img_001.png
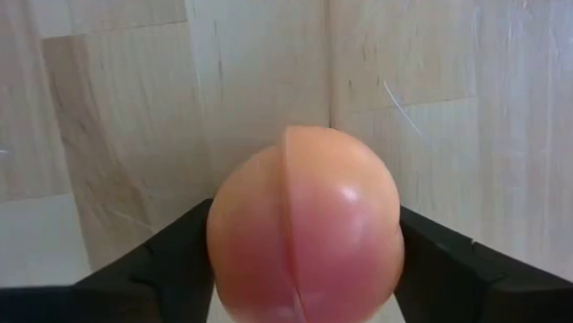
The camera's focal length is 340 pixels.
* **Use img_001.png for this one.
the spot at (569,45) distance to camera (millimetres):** 114
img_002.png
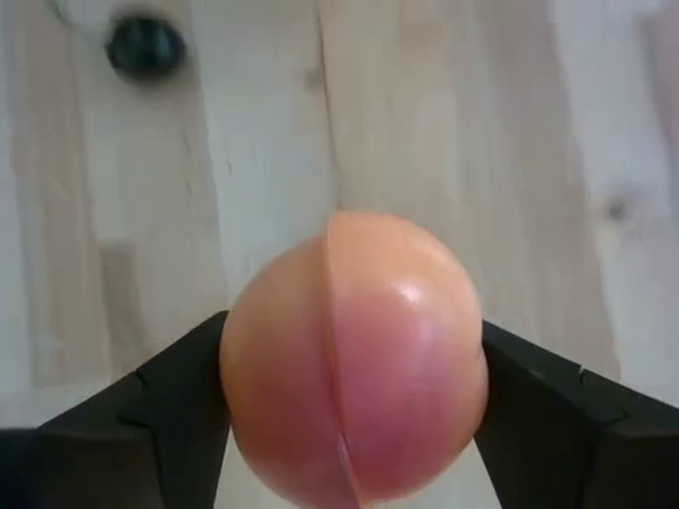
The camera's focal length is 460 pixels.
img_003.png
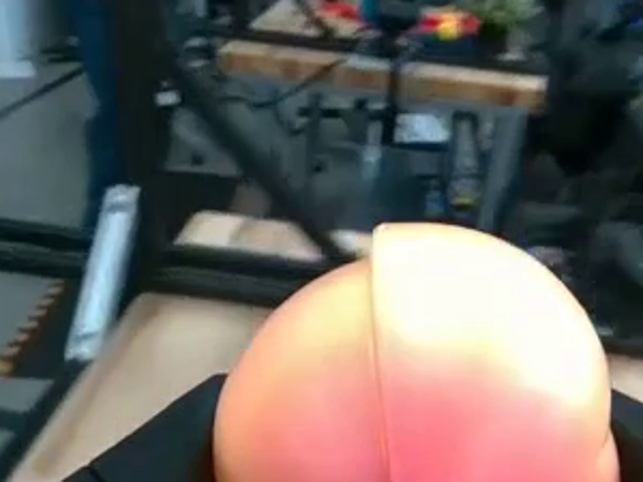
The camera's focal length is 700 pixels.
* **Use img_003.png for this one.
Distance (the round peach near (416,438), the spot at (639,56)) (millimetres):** 412
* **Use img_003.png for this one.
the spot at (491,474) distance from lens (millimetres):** 72
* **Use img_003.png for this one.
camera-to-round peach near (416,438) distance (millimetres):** 73
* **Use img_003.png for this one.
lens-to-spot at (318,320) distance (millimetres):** 83
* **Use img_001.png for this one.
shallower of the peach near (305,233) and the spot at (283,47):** peach near (305,233)
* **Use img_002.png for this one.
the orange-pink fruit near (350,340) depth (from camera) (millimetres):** 74
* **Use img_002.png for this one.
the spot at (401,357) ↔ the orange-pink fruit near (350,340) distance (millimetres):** 9
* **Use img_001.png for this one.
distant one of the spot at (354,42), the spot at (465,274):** spot at (354,42)
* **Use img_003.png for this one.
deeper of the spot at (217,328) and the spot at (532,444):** spot at (217,328)
